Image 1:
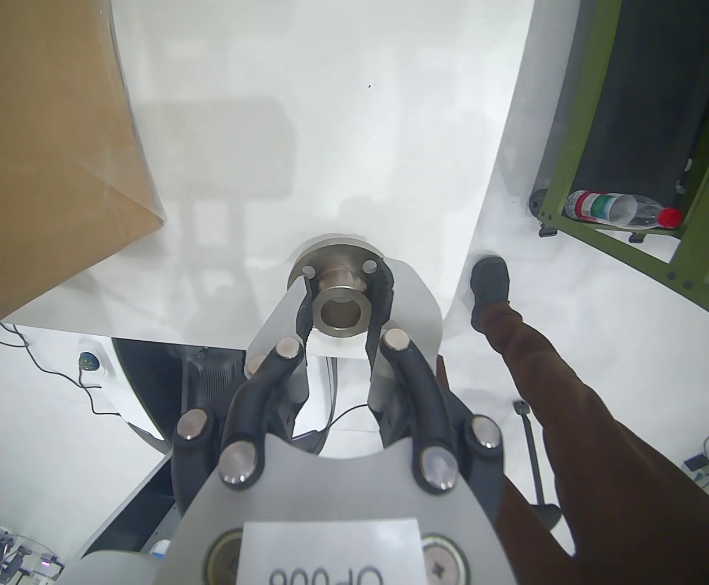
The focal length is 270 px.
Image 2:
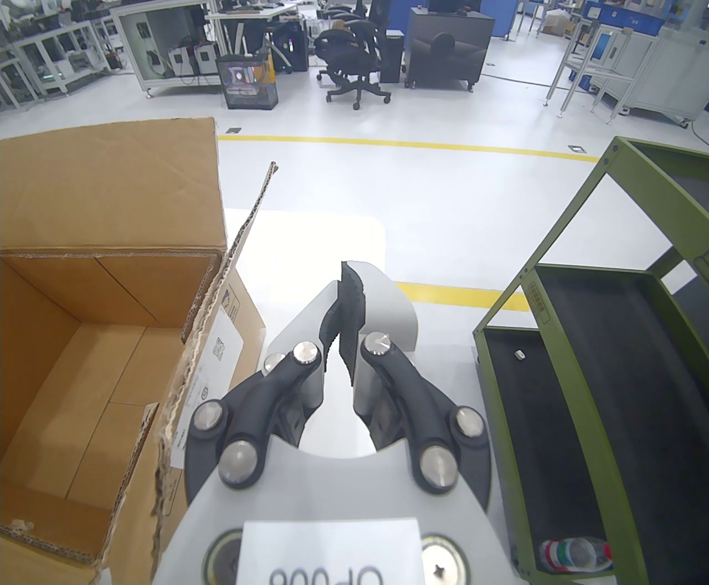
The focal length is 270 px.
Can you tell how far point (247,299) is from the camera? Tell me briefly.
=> Looks like 0.323 m.
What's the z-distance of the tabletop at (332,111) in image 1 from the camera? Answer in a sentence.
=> The camera is 0.109 m from the tabletop at (332,111) in image 1.
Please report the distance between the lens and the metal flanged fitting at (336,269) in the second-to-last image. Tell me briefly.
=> Roughly 0.122 m.
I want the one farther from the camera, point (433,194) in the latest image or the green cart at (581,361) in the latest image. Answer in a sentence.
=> Point (433,194) in the latest image is the more distant one.
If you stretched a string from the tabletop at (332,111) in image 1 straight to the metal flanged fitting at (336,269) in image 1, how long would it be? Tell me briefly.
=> Close to 0.067 m.
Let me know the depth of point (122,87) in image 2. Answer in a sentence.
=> Point (122,87) in image 2 sits about 3.228 m away.
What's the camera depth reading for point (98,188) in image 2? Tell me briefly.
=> 0.257 m.
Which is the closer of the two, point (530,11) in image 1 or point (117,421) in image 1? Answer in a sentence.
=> The nearer one is point (530,11) in image 1.
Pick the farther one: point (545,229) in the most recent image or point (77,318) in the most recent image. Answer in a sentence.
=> Point (545,229) in the most recent image lies farther out.
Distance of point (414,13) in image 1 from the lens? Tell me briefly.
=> Maybe 0.091 m.
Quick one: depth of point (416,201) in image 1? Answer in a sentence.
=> The depth is 0.125 m.
